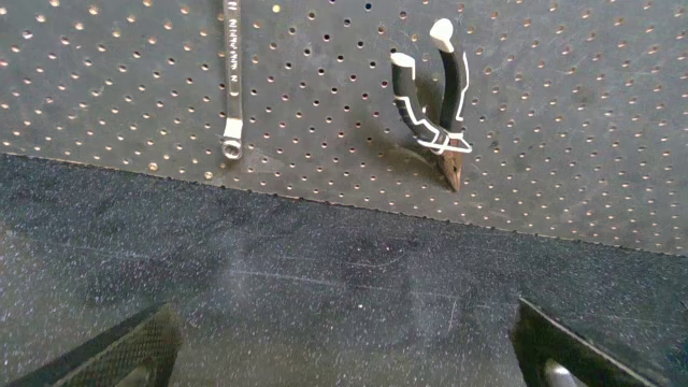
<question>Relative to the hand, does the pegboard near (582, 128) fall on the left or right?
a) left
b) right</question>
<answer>b) right</answer>
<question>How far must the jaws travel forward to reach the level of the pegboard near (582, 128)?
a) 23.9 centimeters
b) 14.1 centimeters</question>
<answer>a) 23.9 centimeters</answer>
